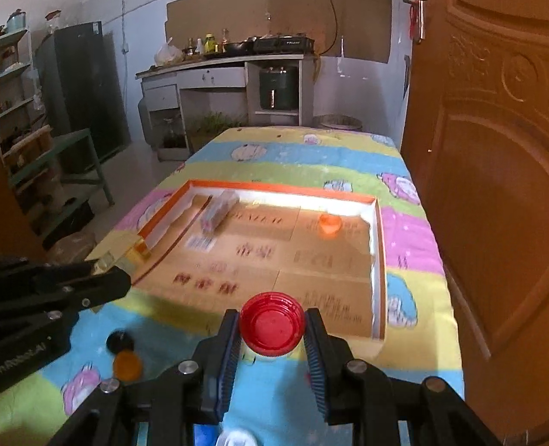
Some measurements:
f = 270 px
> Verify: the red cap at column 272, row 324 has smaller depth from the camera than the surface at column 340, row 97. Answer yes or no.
Yes
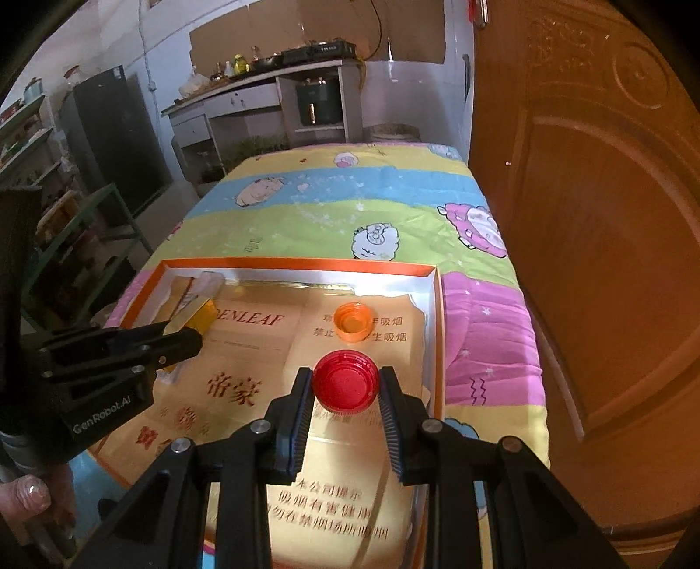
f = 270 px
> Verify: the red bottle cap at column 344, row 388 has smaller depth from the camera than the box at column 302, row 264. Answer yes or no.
Yes
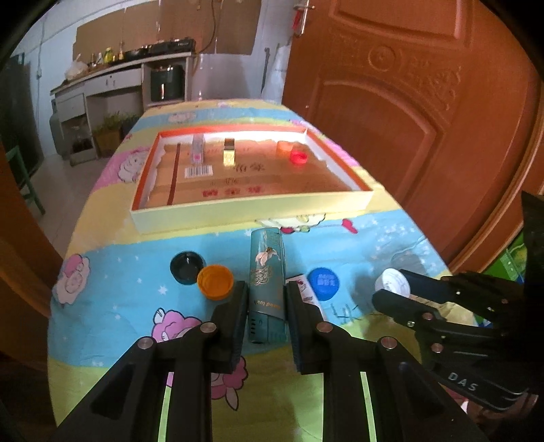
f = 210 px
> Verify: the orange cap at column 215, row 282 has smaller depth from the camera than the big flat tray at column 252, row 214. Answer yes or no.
Yes
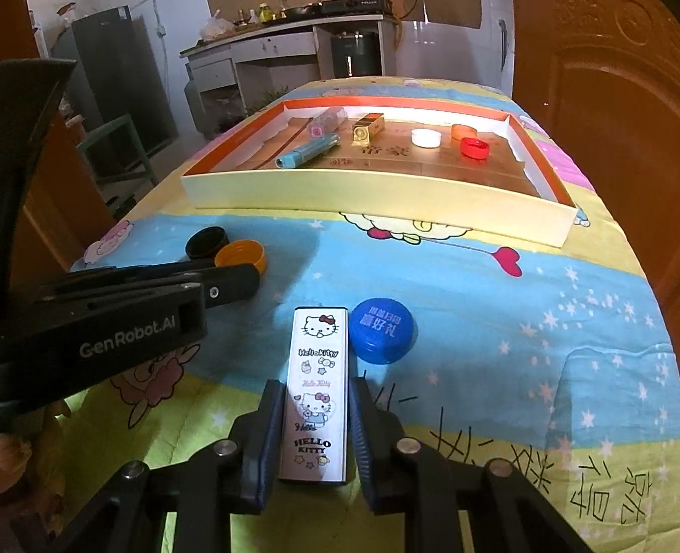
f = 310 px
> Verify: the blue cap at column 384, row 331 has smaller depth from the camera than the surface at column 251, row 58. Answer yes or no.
Yes
